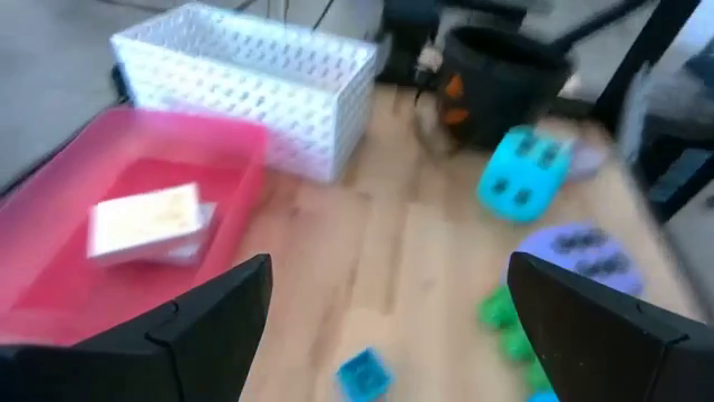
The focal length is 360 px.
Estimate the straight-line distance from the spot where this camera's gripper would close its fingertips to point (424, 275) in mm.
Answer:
277

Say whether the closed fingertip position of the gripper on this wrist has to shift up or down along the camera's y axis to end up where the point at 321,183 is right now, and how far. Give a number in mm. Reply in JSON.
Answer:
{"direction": "up", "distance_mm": 45}

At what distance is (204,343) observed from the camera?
2.70 inches

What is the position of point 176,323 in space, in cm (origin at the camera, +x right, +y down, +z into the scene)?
(-3.3, 2.1, 6.4)

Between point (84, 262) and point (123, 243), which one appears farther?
point (84, 262)

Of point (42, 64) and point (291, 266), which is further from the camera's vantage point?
point (42, 64)

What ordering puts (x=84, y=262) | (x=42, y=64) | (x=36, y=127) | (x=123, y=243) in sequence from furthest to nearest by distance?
(x=42, y=64)
(x=36, y=127)
(x=84, y=262)
(x=123, y=243)

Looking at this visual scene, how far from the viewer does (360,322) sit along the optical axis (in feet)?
1.090

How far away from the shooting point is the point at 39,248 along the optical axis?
0.337 meters

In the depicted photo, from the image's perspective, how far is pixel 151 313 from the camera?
0.225 ft

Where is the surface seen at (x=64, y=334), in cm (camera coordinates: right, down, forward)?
(-24.5, 10.8, 29.6)

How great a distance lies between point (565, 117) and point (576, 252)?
420 millimetres

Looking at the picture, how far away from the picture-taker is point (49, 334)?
294 millimetres

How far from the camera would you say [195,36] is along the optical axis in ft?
1.730

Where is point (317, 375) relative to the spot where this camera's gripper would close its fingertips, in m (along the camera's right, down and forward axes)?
(-0.045, 0.122, 0.186)

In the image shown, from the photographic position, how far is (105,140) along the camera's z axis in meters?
0.408

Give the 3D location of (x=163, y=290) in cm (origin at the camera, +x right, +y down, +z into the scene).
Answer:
(-18.2, 8.0, 33.2)

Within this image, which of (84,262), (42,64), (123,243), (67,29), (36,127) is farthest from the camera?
(67,29)

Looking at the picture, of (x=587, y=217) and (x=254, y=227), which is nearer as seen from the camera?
(x=254, y=227)

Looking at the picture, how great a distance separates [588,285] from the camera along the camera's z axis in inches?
3.20

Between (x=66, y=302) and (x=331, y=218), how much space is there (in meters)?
0.258

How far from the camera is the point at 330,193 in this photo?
445 millimetres

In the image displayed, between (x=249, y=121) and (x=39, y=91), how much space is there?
95.82 inches

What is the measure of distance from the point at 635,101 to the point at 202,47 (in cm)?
67.4

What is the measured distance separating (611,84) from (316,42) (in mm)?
488

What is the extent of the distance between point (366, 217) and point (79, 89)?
8.077 feet

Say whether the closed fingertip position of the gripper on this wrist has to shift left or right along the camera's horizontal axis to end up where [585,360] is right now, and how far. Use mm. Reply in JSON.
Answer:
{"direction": "right", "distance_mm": 38}
